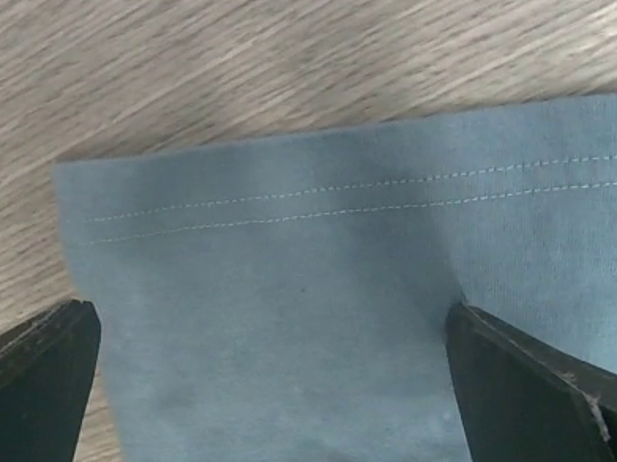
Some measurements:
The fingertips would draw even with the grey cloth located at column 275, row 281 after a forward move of 14mm.
